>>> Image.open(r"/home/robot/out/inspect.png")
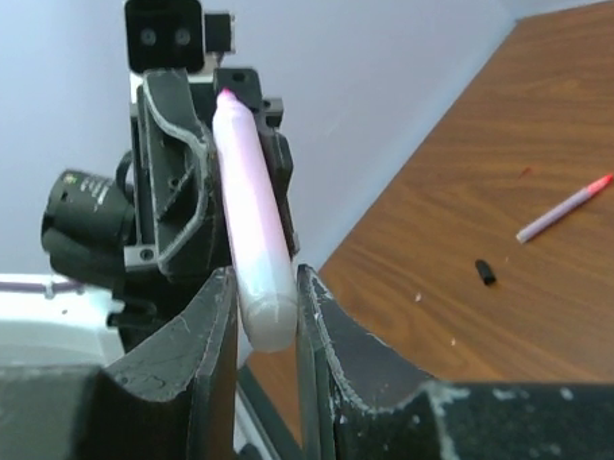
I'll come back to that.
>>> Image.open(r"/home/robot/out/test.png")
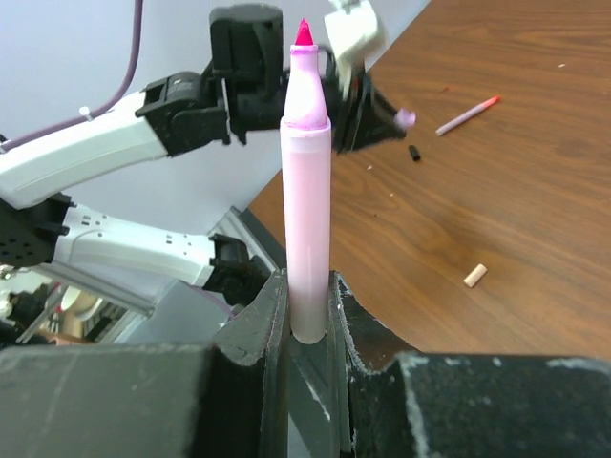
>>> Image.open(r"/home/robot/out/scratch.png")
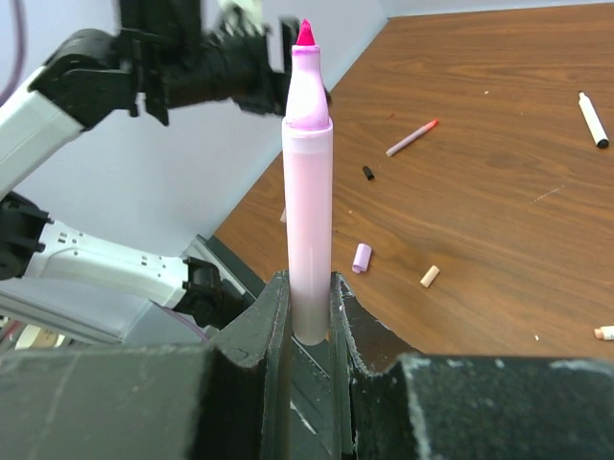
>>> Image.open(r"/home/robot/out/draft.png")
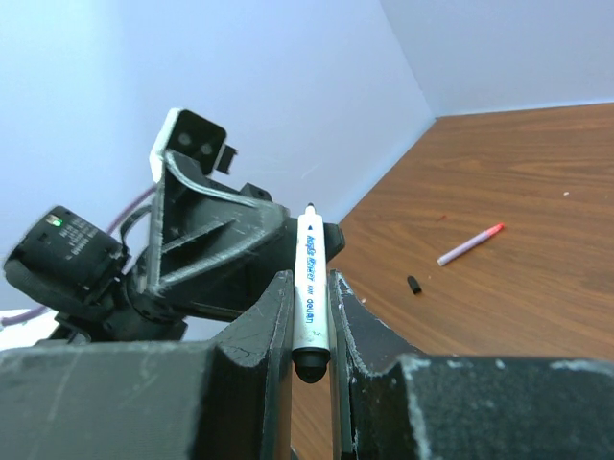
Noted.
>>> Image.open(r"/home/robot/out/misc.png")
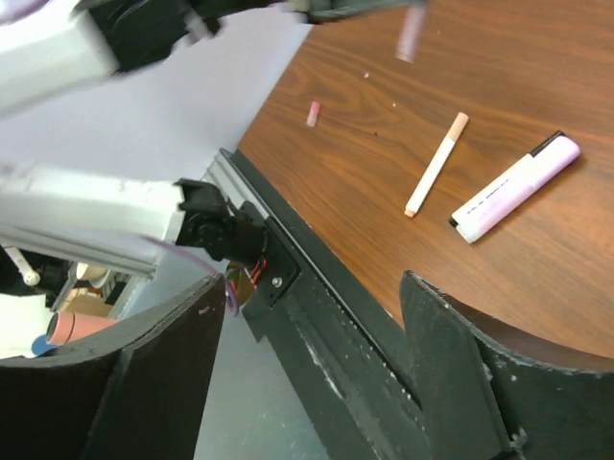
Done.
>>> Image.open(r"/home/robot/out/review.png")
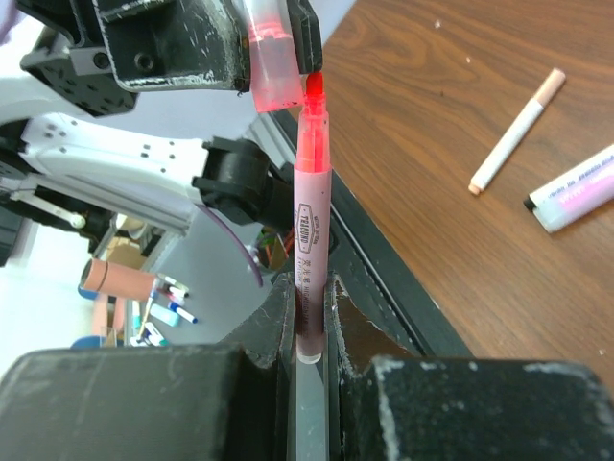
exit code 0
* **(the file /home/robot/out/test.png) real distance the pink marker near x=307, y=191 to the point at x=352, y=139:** 12.7 in
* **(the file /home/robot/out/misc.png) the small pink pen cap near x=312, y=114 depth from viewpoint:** 23.1 in
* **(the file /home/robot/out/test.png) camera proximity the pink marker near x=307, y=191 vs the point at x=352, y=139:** The pink marker near x=307, y=191
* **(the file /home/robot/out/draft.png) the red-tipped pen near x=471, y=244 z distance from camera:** 21.1 in
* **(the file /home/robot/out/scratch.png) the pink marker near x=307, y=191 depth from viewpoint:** 4.3 in
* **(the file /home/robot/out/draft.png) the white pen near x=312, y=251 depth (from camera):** 6.4 in
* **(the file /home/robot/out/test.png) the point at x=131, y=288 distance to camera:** 33.0 in
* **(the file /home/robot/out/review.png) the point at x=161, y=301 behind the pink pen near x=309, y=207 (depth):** 25.0 in
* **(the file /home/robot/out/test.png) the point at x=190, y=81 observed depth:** 15.0 in
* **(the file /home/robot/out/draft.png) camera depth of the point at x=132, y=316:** 10.6 in
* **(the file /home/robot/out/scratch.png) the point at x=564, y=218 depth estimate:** 18.2 in
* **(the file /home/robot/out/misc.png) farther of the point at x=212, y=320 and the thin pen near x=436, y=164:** The thin pen near x=436, y=164
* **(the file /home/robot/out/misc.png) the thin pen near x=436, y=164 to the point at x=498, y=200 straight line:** 3.4 in
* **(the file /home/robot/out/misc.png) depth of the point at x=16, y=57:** 11.5 in
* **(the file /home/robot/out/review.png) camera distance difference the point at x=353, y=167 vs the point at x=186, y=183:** 2.8 in
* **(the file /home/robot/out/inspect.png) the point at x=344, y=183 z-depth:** 32.9 in
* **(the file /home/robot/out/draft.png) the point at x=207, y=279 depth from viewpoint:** 7.4 in
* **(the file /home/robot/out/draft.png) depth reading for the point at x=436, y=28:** 28.7 in
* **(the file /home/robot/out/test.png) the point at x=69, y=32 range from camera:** 22.8 in
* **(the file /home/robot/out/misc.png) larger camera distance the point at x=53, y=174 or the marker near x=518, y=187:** The point at x=53, y=174
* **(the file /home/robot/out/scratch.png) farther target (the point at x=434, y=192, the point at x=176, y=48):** The point at x=434, y=192
